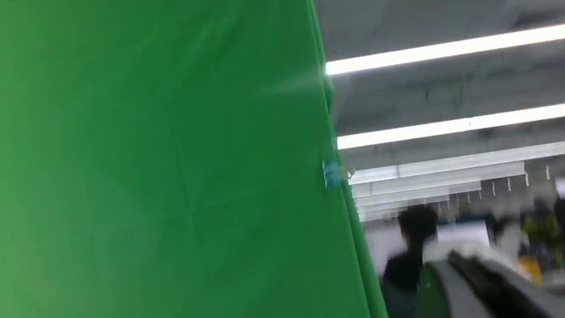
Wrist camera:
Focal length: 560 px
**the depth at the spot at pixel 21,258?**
about 57.2 cm

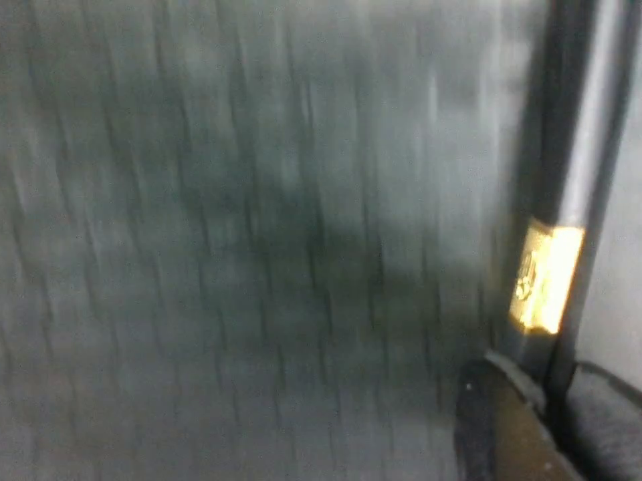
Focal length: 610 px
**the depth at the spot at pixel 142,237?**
about 11.4 cm

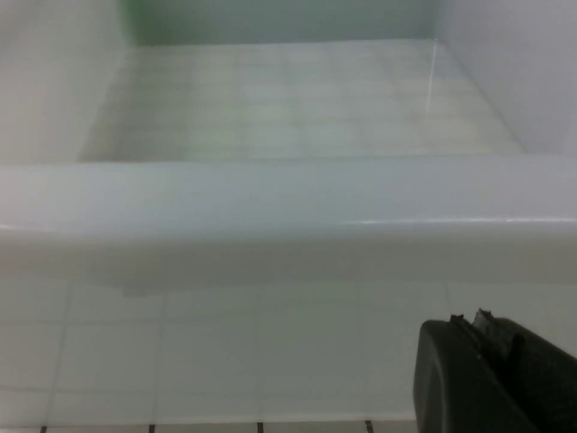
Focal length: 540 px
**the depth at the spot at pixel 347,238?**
about 12.4 cm

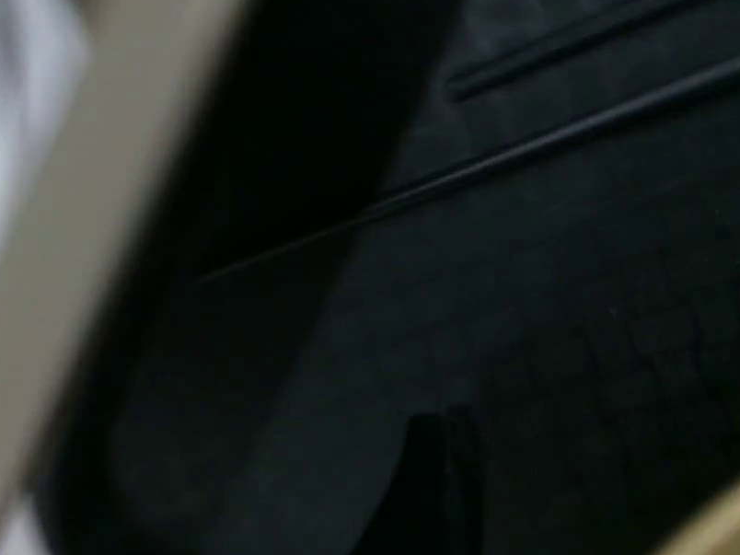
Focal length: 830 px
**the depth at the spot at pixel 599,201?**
about 15.7 cm

